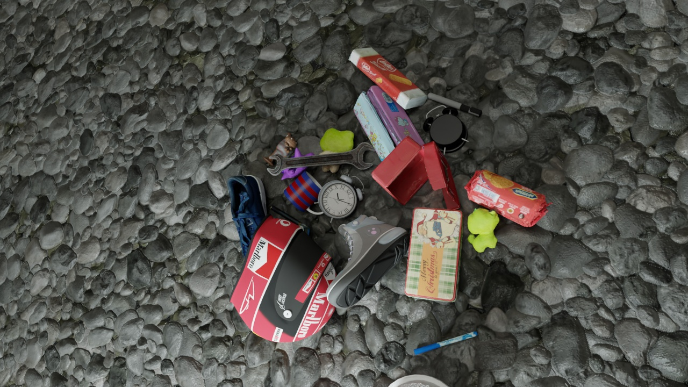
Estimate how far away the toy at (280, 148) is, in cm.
133.1
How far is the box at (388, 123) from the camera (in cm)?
123.2
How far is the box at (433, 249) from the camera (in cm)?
110.3
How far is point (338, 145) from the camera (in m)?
1.25
